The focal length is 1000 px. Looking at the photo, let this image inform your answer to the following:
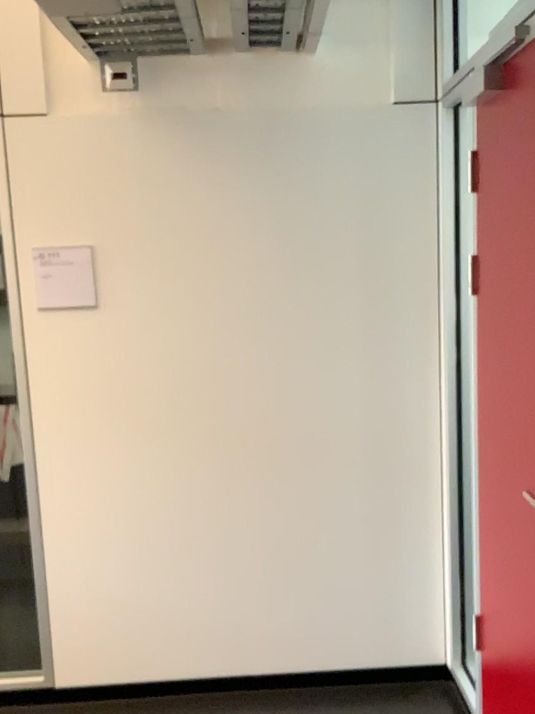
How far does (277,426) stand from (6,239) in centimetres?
117

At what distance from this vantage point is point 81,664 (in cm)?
374

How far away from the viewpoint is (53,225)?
3616 mm

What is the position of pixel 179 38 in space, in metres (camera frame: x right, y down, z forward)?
(-0.25, -0.90, 2.94)

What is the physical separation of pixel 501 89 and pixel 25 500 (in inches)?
88.8

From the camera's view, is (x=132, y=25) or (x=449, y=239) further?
(x=449, y=239)

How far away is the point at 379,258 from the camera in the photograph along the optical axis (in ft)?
11.9

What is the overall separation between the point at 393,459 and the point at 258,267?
86cm

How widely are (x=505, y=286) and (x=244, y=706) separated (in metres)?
1.96

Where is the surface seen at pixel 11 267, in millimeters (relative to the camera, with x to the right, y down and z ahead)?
(-914, -315, 3641)

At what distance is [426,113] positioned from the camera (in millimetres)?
3593

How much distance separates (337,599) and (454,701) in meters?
0.57

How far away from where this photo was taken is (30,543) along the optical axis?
3694mm

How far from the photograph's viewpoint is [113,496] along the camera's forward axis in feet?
12.1

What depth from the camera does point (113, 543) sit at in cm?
371

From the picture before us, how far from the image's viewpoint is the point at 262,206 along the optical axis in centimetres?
362

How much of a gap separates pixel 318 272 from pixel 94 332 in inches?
32.9

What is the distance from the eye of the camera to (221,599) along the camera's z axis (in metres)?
3.73

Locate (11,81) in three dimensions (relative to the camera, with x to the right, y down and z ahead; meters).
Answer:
(-0.88, -0.94, 3.56)
